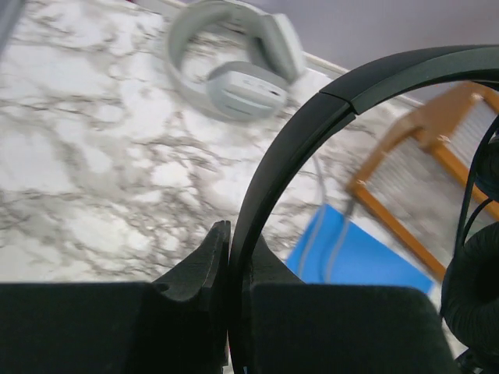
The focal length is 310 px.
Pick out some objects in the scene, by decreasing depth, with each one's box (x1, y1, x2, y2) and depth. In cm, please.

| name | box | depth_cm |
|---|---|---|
| blue sheet | [287, 205, 433, 293] | 48.6 |
| wooden frame | [347, 83, 499, 280] | 40.9 |
| white headphones | [165, 0, 306, 122] | 40.6 |

